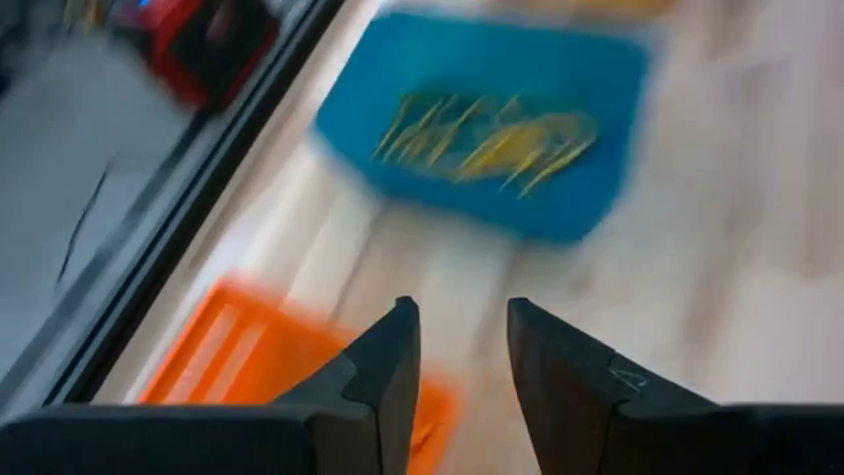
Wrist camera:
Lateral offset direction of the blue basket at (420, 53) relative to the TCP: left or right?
left
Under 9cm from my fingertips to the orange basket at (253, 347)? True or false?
False.
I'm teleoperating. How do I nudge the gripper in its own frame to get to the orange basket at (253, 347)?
12.1cm to the left, then 10.2cm down, then 13.6cm forward.
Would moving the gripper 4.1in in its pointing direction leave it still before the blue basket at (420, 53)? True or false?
True.
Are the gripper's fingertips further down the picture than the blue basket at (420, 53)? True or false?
True.
